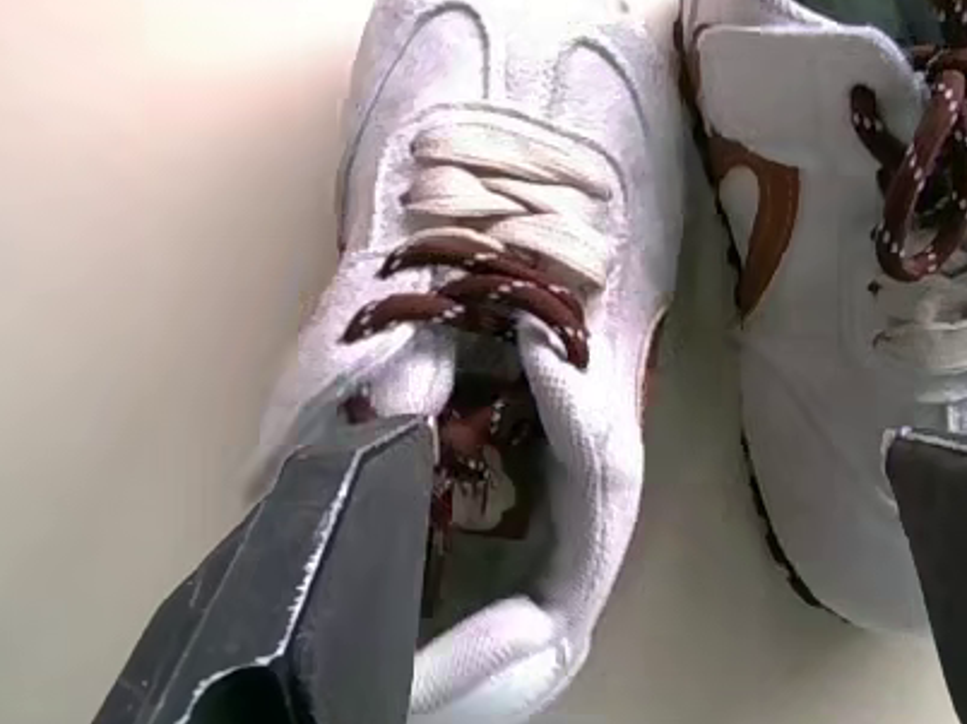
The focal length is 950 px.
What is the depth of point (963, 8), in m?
0.161
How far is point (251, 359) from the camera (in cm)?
20.4
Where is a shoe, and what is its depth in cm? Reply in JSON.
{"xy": [496, 299], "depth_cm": 14.5}
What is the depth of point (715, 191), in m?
0.211
